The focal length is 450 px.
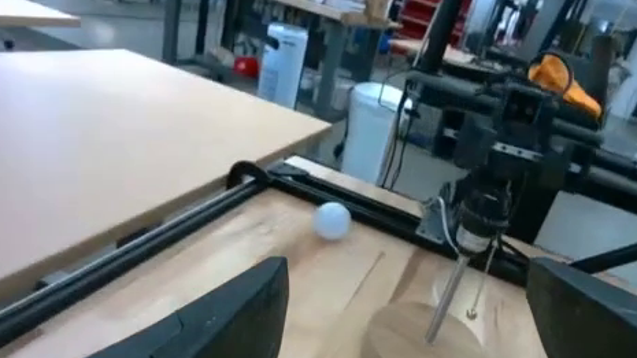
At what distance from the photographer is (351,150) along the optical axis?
2.698 metres

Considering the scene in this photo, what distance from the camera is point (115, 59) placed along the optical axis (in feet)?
4.481

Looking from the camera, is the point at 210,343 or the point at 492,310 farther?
the point at 492,310

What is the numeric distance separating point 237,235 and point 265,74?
1.290 meters

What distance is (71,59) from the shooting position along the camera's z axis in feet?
4.143

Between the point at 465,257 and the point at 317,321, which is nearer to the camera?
the point at 465,257

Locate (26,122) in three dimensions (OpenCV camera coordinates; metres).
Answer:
(-0.516, -0.099, 0.857)

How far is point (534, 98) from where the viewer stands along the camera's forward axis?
1.730 ft

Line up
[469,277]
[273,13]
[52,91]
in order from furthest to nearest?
[273,13]
[52,91]
[469,277]

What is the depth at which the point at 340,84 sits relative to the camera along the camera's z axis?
2812 millimetres

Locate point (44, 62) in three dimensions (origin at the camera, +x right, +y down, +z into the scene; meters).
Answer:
(-0.671, -0.286, 1.188)

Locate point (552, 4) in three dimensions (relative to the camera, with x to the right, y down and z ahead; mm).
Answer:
(572, -426, 1038)

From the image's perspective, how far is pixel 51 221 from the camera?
604 millimetres

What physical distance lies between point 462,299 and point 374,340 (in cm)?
21.9

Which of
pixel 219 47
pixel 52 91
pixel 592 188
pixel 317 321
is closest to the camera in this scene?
pixel 317 321

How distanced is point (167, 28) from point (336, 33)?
1.188 meters

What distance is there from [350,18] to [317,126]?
143.3 centimetres

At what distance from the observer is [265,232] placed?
0.691 m

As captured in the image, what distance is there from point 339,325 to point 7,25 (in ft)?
4.268

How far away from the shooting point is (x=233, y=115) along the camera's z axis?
1.147 m

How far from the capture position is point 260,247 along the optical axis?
65.3 centimetres

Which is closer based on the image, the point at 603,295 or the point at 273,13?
the point at 603,295

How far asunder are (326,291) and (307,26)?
2335mm
